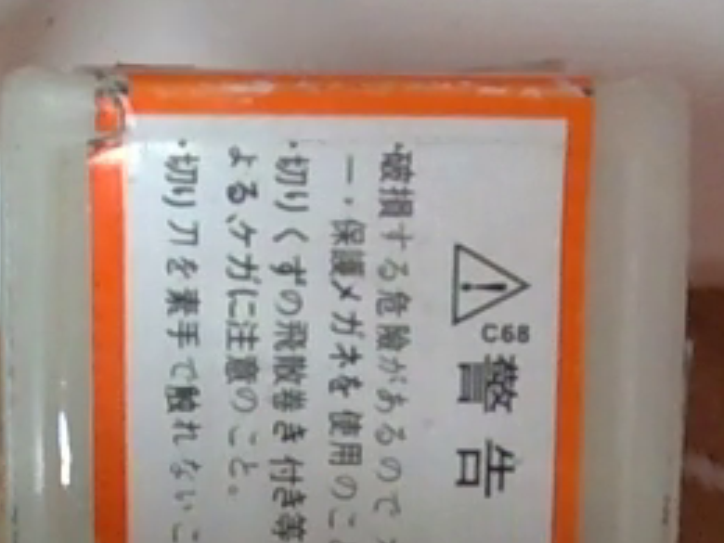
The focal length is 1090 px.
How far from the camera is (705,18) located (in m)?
0.12

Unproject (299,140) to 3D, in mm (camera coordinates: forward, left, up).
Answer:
(73, 4, 9)

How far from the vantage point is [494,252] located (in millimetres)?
73

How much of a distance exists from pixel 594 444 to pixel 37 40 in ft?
0.26

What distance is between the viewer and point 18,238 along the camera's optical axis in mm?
73

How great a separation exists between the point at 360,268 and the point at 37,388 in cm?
2.4

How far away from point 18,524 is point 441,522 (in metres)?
0.03

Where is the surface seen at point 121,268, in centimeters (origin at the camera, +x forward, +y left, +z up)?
(7.3, 1.6, 0.0)

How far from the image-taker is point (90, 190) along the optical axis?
7.3 cm

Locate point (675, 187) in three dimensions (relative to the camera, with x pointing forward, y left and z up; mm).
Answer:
(75, -21, 6)

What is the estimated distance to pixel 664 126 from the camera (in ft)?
0.24

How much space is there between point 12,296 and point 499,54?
6.5 cm

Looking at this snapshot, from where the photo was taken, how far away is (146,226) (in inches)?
2.86

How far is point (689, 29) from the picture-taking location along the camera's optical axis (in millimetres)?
120

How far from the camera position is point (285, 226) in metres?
0.07

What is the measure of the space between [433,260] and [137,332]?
0.067 feet

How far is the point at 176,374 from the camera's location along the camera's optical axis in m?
0.07
